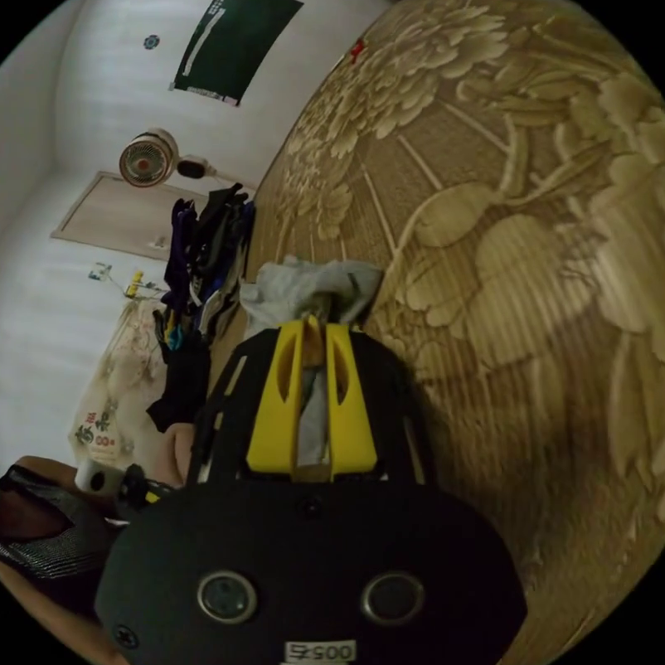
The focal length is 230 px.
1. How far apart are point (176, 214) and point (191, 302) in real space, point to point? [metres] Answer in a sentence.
It's about 0.310 m.
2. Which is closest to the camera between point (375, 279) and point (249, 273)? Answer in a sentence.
Point (375, 279) is closer to the camera.
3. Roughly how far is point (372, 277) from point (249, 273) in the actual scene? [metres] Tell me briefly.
Just about 0.553 m.
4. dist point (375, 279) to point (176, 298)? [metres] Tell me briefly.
Just about 0.746 m.
